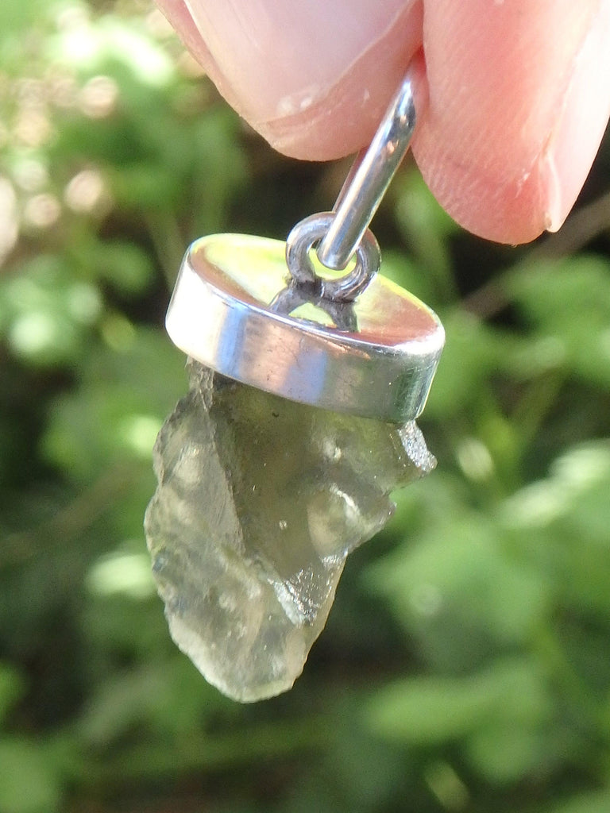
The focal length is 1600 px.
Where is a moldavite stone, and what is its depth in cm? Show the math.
Location: (264, 524)
Edges: (210, 680), (303, 405)
Apparent size = sqrt((303 - 210)^2 + (680 - 405)^2) = 290 px
Real size ≈ 1.2 cm
Depth = focal length * real size / apparent size = 1600 * 1.2 / 290 = 6.6 cm
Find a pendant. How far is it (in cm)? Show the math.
Location: (286, 430)
Edges: (223, 688), (403, 83)
Apparent size = sqrt((403 - 223)^2 + (688 - 83)^2) = 631 px
Real size ≈ 2.5 cm
Depth = focal length * real size / apparent size = 1600 * 2.5 / 631 = 6.3 cm
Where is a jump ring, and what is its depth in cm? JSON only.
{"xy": [308, 271], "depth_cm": 6.4}
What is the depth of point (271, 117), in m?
0.064
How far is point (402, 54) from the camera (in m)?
0.062
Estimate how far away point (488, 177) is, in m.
0.064
